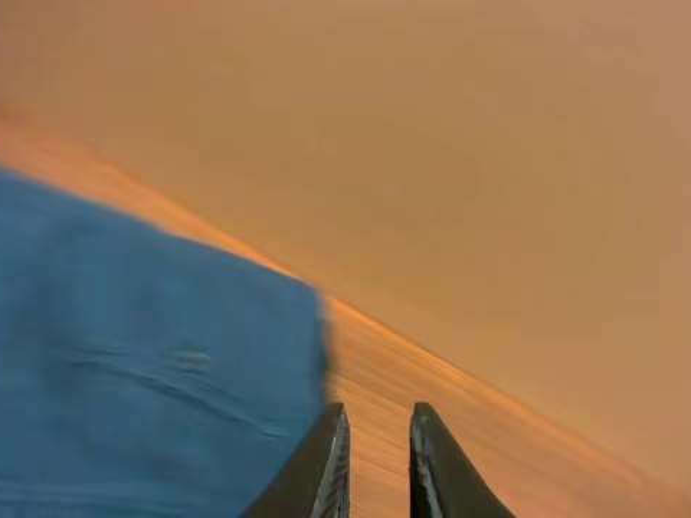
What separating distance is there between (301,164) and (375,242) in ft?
0.344

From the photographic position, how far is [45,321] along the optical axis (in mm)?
265

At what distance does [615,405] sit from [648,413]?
41 mm

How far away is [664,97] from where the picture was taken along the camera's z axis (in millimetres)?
343

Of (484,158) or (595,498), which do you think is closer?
(484,158)

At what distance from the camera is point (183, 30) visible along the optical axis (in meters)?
0.402

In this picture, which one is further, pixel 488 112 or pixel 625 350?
pixel 625 350

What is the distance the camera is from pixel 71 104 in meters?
0.460

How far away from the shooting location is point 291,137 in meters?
0.431

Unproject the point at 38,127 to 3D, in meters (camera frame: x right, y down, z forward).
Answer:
(-0.297, -0.128, 0.475)

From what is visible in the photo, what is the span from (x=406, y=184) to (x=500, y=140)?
0.092m

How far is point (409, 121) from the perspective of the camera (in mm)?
399

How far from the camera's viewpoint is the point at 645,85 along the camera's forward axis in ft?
1.121

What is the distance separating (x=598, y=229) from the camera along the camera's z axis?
1.353 ft

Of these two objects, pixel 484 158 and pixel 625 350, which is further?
pixel 625 350

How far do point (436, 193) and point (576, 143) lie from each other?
12.6 centimetres

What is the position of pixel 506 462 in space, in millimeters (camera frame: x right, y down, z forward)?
(165, 210, 465)

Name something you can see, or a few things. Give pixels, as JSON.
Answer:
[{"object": "blue garment", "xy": [97, 359]}]
